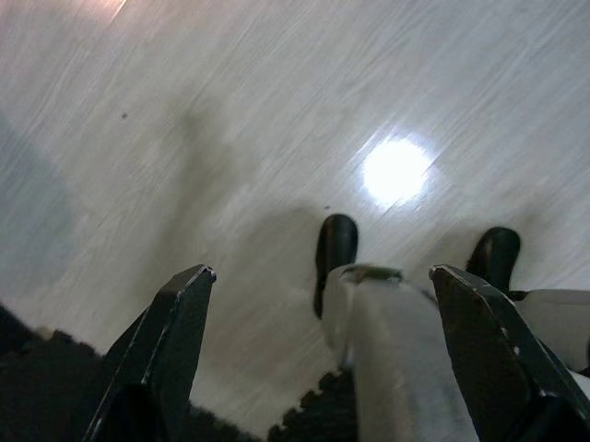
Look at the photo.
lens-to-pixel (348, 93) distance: 63.4 cm
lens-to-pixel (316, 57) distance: 62.5 cm
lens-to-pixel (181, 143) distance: 66.0 cm
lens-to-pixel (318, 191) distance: 66.5 cm
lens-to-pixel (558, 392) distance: 6.6 cm
